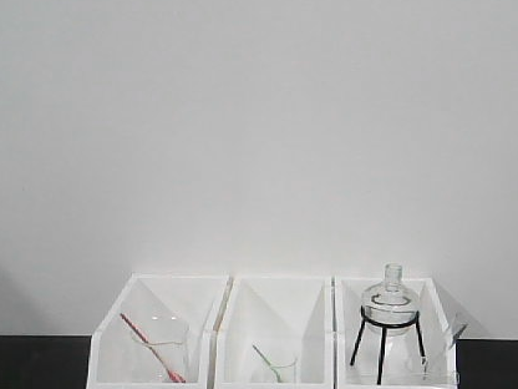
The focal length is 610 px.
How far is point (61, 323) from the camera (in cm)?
101.9
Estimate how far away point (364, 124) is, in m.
0.872
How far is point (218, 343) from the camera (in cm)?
80.6
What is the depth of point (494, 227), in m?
0.933
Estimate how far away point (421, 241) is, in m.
0.941
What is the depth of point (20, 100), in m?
0.872
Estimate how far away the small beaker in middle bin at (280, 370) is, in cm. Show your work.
Edge pixels: (260, 370), (299, 370)
True size ~ 5.8 cm
Size in the image = 299 - 260 = 39 px
Depth = focal length * true size / size in the image = 610 * 5.8 / 39 = 90.7 cm
